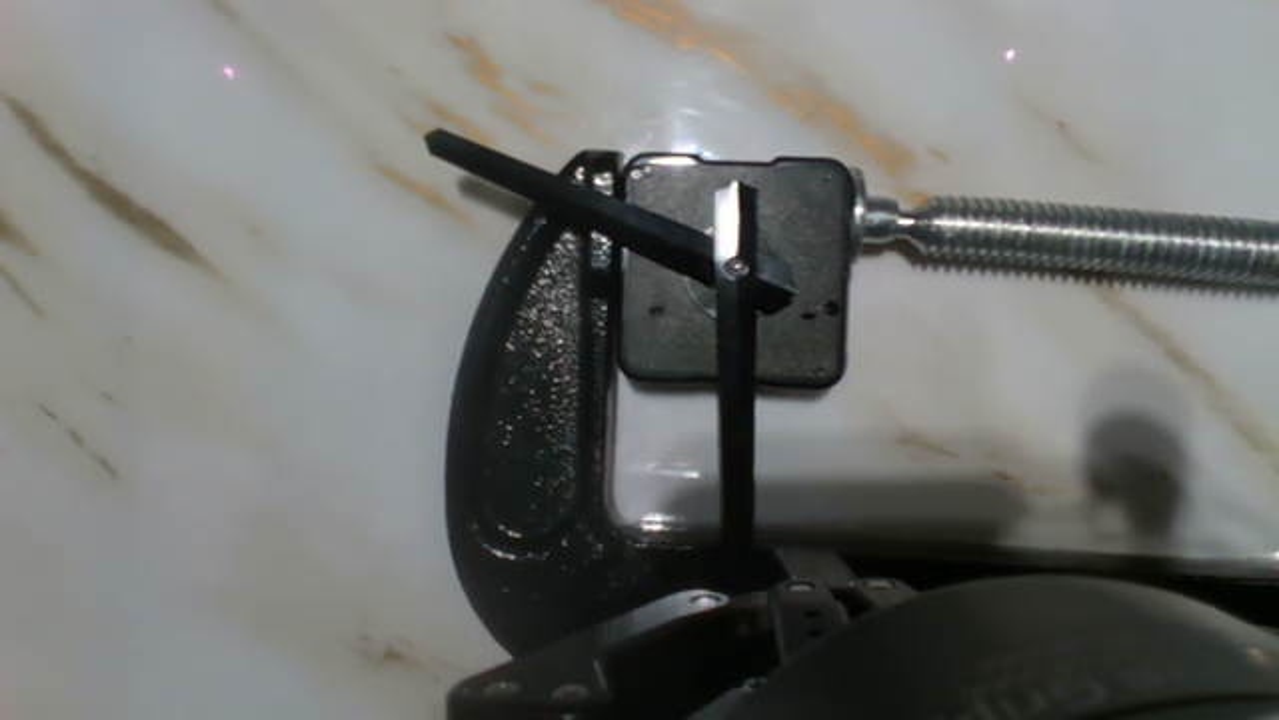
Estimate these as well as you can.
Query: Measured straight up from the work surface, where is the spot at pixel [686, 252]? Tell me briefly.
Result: Its height is 3.1 centimeters.
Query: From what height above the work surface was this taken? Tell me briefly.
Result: It's 24.2 centimeters up.
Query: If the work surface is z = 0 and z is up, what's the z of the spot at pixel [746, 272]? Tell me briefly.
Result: It's 3.4 centimeters up.
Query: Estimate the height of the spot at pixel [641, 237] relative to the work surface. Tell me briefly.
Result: It's 3.0 centimeters up.
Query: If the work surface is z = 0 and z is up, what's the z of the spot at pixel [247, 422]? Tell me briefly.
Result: Its height is 0.0 centimeters.
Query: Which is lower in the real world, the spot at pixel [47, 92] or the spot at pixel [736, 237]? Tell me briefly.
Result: It's the spot at pixel [47, 92].
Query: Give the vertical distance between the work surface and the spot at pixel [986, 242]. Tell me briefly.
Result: It's 1.7 centimeters up.
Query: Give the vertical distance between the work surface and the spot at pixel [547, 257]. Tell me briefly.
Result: Its height is 1.7 centimeters.
